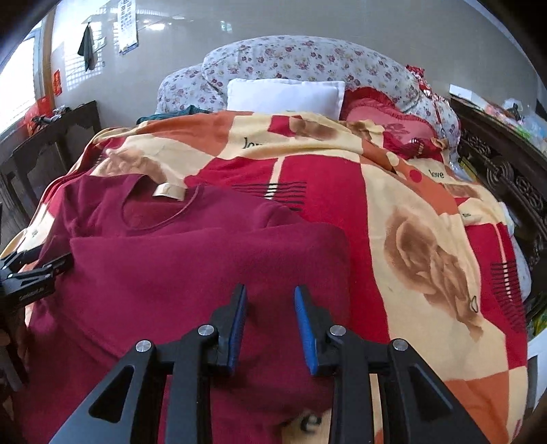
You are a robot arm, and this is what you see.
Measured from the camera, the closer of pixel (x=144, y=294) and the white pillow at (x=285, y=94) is pixel (x=144, y=294).
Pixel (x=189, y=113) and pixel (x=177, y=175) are 562 mm apart.
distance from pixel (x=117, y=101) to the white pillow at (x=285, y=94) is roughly 1354 mm
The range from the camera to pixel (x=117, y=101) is 994 mm.
